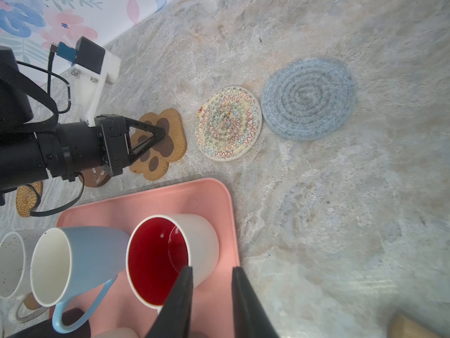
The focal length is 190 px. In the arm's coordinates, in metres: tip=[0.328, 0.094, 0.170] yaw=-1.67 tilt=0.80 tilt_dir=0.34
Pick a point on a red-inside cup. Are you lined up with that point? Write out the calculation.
Red-inside cup: pixel (155, 257)
Going straight down, the gripper lands at: (266, 243)
Error right in the image ≈ -0.136 m
Error up in the image ≈ -0.020 m
Image right, in the arm's axes = (cos(yaw), sin(yaw)) = (cos(-1.67), sin(-1.67)) = (-0.099, -0.995)
Image up, in the arm's axes = (-sin(yaw), cos(yaw)) = (0.995, -0.099)
Move = error right × image right + error up × image up = -0.136 × (-0.099, -0.995) + (-0.020) × (0.995, -0.099) = (-0.006, 0.137) m
New position = tip + move = (0.328, 0.094) + (-0.006, 0.137) = (0.322, 0.231) m
Distance to move = √((-0.006)² + 0.137²) = 0.137 m
Lined up (within 0.02 m)? 0.137 ≥ 0.02, so no
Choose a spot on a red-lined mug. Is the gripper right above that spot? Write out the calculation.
Red-lined mug: pixel (174, 241)
Going straight down, the gripper lands at: (266, 243)
Error right in the image ≈ -0.127 m
Error up in the image ≈ -0.003 m
Image right, in the arm's axes = (cos(yaw), sin(yaw)) = (cos(-1.67), sin(-1.67)) = (-0.099, -0.995)
Image up, in the arm's axes = (-sin(yaw), cos(yaw)) = (0.995, -0.099)
Move = error right × image right + error up × image up = -0.127 × (-0.099, -0.995) + (-0.003) × (0.995, -0.099) = (0.010, 0.127) m
New position = tip + move = (0.328, 0.094) + (0.010, 0.127) = (0.338, 0.221) m
Distance to move = √(0.010² + 0.127²) = 0.127 m
Lined up (within 0.02 m)? 0.127 ≥ 0.02, so no
